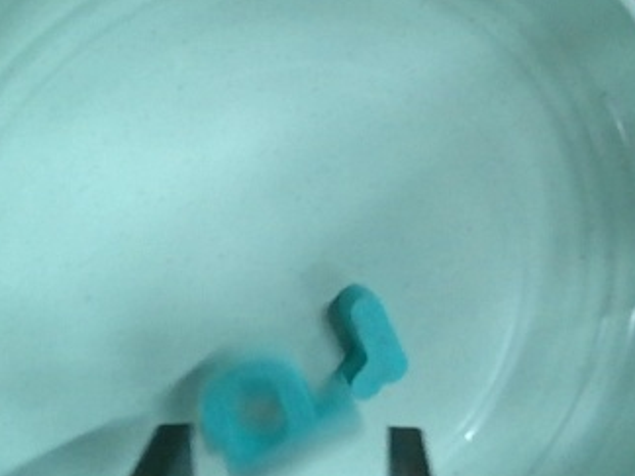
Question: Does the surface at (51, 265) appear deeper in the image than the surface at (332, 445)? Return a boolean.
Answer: false

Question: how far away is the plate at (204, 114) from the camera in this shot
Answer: 0.160 m

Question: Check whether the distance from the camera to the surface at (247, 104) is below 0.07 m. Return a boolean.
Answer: false

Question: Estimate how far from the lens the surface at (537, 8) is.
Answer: 0.166 m

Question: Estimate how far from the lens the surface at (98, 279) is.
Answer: 0.162 m

